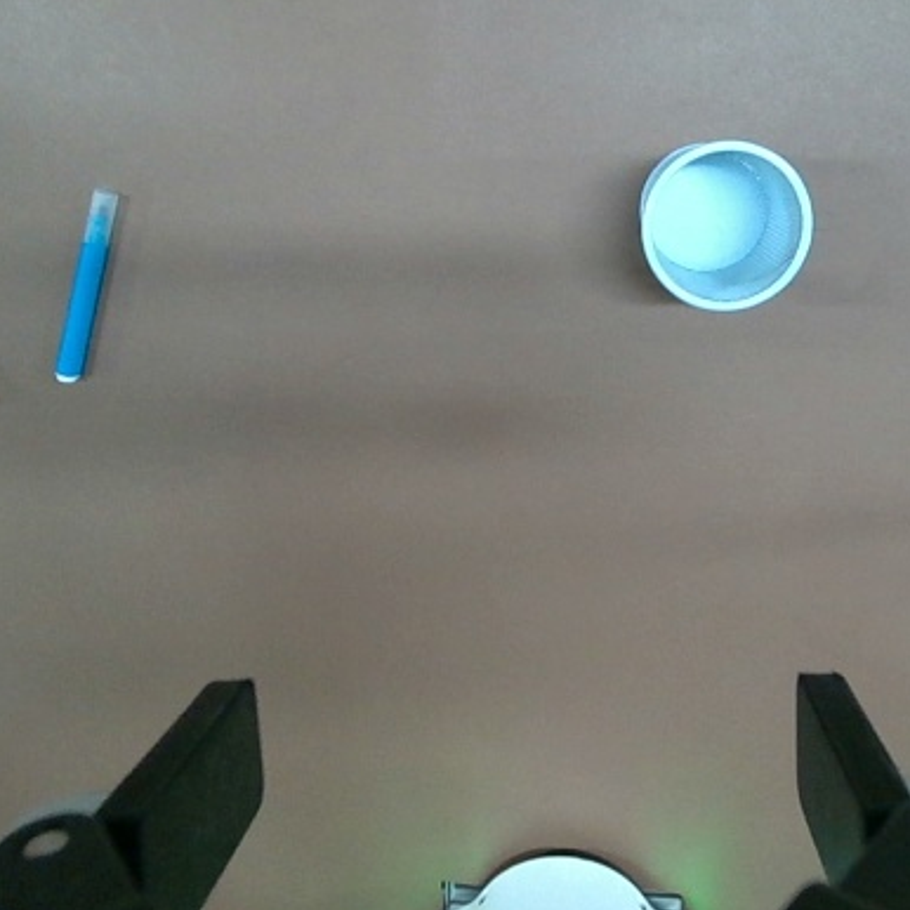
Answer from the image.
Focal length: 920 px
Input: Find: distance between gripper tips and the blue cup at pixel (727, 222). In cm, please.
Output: 44.2
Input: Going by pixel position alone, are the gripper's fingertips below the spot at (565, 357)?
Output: yes
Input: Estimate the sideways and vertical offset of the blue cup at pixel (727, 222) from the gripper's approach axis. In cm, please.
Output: 10.0 right, 9.7 up
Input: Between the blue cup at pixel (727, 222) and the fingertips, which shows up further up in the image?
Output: the blue cup at pixel (727, 222)
